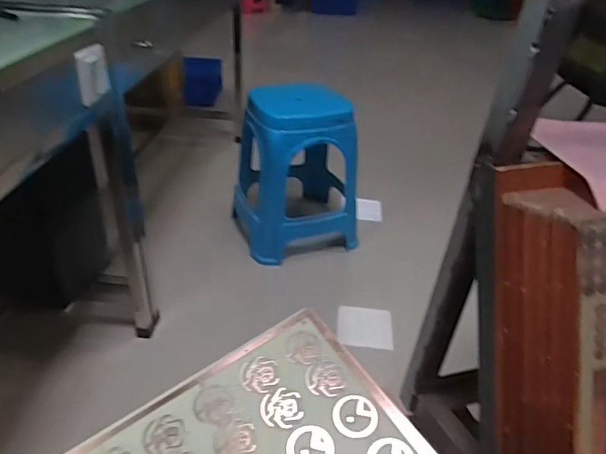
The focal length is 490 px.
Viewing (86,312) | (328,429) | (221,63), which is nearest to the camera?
(328,429)

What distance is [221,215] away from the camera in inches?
63.86

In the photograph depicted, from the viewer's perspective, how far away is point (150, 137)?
2.020 m

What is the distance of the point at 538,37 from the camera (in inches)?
19.80

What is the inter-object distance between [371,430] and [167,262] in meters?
1.130

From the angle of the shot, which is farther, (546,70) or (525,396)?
(525,396)

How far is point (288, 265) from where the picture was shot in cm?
146.2

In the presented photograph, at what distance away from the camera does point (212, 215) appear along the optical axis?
159.7 cm

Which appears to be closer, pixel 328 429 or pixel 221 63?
pixel 328 429

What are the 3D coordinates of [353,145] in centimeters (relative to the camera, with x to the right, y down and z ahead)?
(14.4, -23.2, 138.7)

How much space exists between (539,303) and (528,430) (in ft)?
0.547

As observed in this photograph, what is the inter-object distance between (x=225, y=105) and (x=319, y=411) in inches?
96.05

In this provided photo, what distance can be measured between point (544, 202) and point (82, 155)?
91.4 cm

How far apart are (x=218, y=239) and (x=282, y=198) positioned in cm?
26.3

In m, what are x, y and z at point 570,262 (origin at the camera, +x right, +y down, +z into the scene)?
(0.283, 0.038, 0.523)

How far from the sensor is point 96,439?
1.129ft

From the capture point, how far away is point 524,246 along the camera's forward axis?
0.560m

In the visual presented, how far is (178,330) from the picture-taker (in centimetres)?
126.5

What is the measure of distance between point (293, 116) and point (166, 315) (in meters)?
0.629

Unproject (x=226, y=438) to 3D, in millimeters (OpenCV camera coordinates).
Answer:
(-53, 146, 334)

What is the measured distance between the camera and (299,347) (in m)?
0.379

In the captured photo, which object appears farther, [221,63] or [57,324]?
[221,63]

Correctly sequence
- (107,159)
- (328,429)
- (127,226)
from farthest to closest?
(127,226)
(107,159)
(328,429)
